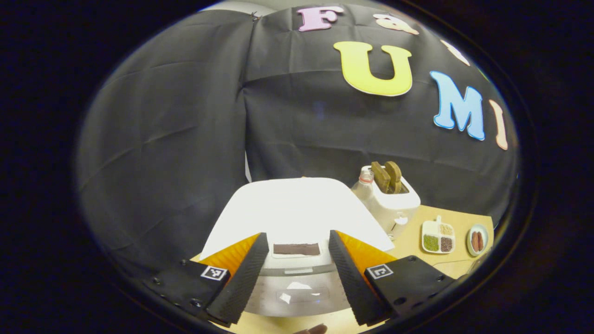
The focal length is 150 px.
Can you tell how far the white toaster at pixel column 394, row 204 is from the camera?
That's 11.4 inches.
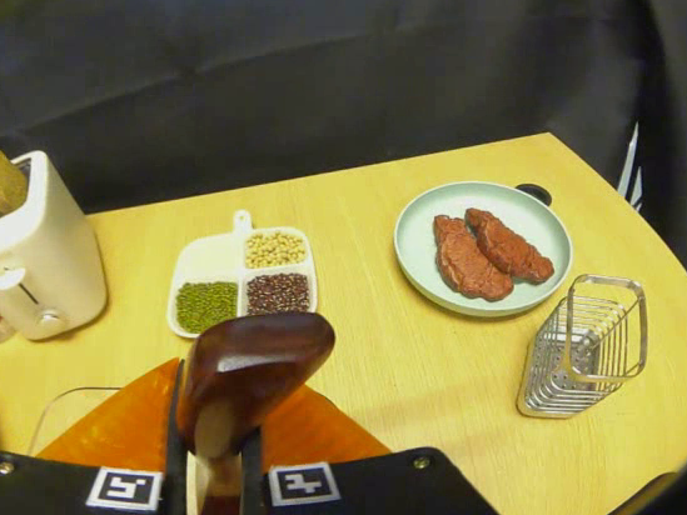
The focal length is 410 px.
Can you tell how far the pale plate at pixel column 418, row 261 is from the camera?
That's 16.9 inches.
